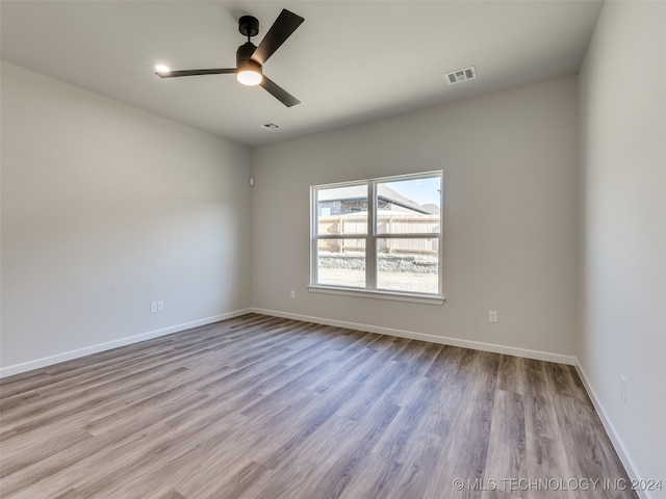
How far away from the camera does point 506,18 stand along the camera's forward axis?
221 centimetres

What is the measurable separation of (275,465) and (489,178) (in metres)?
3.33

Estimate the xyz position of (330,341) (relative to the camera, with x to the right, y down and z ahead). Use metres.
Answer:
(-0.03, 1.15, 3.73)

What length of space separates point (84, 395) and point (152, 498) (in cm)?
152

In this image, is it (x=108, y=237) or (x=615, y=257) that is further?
(x=108, y=237)

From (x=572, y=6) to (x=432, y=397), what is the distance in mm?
3044

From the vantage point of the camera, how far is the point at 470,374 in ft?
9.09

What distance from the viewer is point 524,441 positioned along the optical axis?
184 centimetres

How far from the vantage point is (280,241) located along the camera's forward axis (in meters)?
5.01

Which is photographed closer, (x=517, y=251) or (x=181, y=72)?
(x=181, y=72)

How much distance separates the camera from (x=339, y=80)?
3064mm

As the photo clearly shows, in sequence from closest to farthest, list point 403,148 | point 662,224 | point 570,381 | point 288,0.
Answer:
point 662,224 < point 288,0 < point 570,381 < point 403,148

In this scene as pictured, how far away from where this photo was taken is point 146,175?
3.80m

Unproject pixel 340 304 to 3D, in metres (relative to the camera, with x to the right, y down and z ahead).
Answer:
(0.12, 0.81, 4.40)

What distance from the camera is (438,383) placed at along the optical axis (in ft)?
8.57

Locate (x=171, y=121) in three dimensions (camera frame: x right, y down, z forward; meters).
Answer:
(-2.20, -1.75, 4.05)

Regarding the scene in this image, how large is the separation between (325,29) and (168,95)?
81.8 inches

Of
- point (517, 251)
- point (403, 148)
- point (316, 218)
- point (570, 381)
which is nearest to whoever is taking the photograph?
point (570, 381)

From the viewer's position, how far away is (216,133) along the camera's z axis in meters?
4.60

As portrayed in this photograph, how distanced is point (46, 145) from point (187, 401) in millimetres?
2906

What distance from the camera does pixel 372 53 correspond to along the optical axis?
2619mm

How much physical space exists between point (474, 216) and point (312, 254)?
2381 mm

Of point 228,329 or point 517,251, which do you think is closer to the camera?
point 517,251
